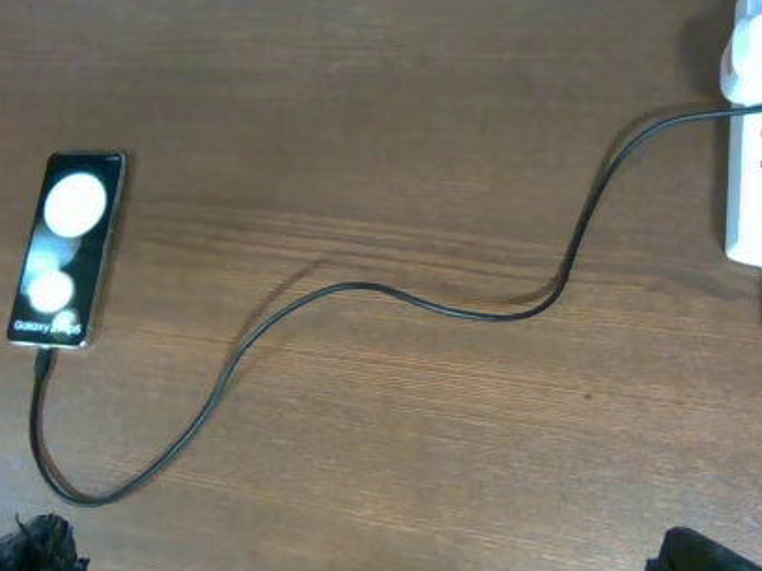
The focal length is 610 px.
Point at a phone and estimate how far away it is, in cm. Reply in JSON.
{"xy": [66, 258], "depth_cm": 48.1}
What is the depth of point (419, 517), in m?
0.392
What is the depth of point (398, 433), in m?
0.407
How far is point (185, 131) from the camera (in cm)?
49.9
